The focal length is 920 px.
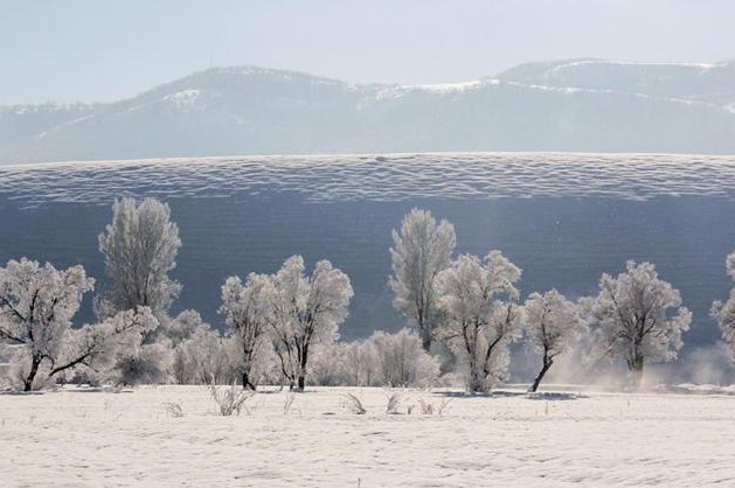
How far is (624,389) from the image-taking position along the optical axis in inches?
2036

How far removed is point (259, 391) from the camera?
137ft

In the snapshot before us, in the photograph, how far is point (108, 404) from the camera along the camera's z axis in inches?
1198

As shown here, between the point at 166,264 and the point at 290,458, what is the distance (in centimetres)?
5063

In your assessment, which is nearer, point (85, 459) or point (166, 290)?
point (85, 459)

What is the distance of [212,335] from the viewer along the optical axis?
5403 cm

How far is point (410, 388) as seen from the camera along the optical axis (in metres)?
46.4

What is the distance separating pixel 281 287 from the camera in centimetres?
4957

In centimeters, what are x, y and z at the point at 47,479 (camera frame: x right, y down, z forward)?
(-531, 390, 1551)

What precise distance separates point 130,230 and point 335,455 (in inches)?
2022

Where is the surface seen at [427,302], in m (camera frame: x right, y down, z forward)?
(4.02, 3.98, 62.25)

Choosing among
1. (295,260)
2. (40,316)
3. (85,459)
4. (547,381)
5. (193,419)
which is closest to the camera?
(85,459)

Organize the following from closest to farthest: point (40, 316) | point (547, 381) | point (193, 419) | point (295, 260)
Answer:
point (193, 419) → point (40, 316) → point (295, 260) → point (547, 381)

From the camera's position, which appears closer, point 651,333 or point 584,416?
point 584,416

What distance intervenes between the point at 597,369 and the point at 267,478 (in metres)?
43.7

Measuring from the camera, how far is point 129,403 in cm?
3122

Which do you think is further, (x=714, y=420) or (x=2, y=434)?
(x=714, y=420)

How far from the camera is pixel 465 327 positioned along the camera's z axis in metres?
46.7

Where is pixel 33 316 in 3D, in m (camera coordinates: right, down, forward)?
(-14.79, 3.23, 41.25)

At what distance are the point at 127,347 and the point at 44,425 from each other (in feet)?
67.9

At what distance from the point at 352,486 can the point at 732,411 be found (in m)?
17.9

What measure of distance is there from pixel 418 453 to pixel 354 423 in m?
5.20

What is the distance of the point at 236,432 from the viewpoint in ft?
69.3
